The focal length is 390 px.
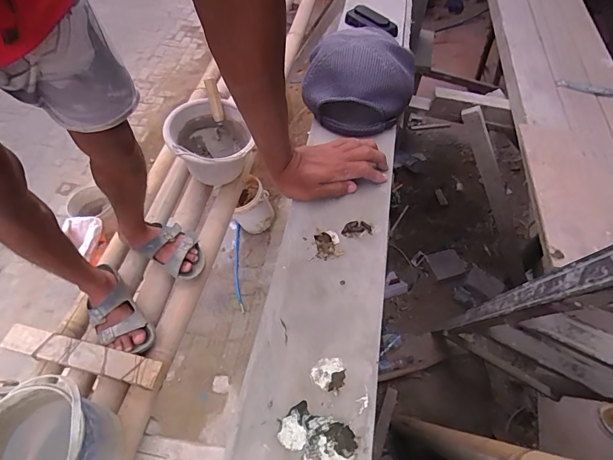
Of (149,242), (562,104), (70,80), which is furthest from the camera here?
(562,104)

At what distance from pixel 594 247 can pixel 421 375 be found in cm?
128.9

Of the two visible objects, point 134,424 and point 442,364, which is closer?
point 134,424

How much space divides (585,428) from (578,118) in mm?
1463

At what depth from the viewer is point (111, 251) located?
1.025 m

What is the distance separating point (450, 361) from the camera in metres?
1.895

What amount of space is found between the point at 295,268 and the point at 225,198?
0.686 meters

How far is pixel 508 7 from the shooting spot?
1.384m

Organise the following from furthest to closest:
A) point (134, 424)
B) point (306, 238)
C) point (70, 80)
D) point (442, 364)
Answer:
point (442, 364) > point (134, 424) > point (70, 80) > point (306, 238)

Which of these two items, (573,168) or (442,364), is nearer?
(573,168)

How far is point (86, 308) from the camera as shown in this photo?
93.3 cm

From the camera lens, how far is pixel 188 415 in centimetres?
213.2

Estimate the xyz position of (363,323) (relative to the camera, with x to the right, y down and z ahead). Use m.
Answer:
(0.061, 0.100, 0.424)

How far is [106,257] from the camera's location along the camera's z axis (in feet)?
3.331

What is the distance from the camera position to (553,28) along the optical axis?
1.315 metres

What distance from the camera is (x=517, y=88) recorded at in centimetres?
113.3

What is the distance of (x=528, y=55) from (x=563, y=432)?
1616 mm

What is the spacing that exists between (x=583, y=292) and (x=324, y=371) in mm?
477

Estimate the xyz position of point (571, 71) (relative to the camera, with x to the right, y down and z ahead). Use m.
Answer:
(0.788, -0.473, 1.171)

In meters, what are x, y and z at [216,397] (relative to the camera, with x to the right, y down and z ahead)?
(-0.494, 0.912, 2.146)

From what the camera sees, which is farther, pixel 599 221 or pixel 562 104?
pixel 562 104

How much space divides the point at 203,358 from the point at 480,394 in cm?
147.3

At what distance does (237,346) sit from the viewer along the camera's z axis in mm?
2249
